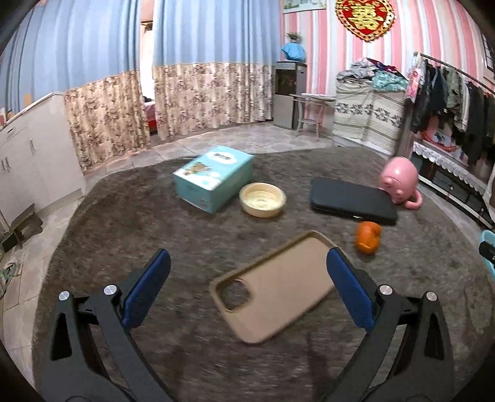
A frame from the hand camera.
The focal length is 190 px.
If you pull the black case at column 341, row 198 toward the centre of the photo, on which side of it are you, left or right?
left
Viewed in portrait after an anticlockwise quarter-turn, does the black case at column 341, row 198 lie toward the top or bottom?
top
